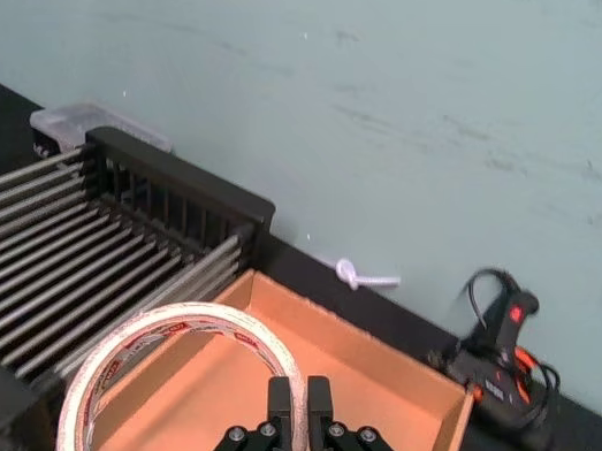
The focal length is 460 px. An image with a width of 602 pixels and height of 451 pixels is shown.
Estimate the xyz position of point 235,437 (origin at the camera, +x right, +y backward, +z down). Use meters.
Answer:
(-0.022, -0.145, 0.070)

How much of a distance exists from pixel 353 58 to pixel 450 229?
169 millimetres

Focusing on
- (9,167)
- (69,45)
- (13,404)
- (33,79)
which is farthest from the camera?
(33,79)

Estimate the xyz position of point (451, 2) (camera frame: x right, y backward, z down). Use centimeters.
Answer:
(10.7, -33.4, -15.8)

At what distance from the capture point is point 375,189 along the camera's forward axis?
0.428 meters

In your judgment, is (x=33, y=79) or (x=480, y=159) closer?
(x=480, y=159)

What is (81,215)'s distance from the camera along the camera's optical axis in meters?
0.457

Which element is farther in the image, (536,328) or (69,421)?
(536,328)

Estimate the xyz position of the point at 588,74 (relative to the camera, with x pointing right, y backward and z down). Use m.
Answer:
(0.188, -0.308, -0.099)

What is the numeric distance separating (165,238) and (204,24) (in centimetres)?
21.7

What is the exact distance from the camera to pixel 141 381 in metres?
0.295

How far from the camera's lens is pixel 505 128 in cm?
34.7

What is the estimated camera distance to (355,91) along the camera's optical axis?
1.311 feet

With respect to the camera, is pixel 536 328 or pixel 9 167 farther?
pixel 9 167

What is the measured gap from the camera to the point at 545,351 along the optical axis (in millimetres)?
400

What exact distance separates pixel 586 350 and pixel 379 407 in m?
0.185

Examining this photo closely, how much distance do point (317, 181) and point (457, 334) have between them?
20.4 centimetres

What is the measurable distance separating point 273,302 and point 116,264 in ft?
0.505

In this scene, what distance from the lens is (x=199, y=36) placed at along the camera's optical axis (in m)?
0.467

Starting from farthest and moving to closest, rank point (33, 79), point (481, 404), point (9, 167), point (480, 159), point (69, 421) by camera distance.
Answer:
point (33, 79)
point (9, 167)
point (480, 159)
point (481, 404)
point (69, 421)

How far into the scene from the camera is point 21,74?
0.671 meters

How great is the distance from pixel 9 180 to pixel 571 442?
0.507 m

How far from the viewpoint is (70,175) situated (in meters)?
0.444
